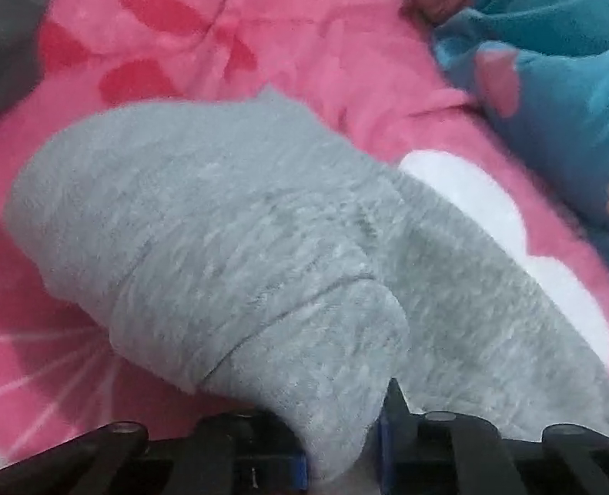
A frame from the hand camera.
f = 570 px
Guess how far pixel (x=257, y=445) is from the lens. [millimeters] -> 101 millimetres
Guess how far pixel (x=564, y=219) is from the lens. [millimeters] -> 414 millimetres
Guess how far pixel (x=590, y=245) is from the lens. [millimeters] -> 409 millimetres
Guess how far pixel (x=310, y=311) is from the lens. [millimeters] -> 113 millimetres
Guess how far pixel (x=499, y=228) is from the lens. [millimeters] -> 357 millimetres
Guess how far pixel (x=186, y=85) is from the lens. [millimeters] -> 288 millimetres
